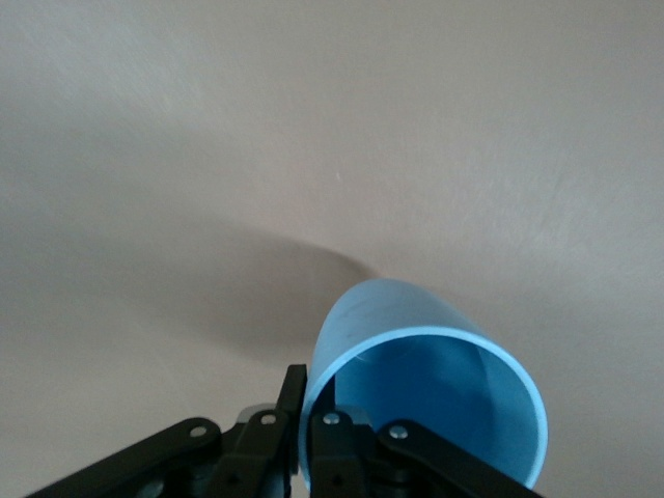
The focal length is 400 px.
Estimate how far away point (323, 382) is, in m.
0.121
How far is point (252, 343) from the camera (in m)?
0.252
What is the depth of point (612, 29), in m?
0.222
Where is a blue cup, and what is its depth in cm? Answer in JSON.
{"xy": [405, 357], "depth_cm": 22.0}
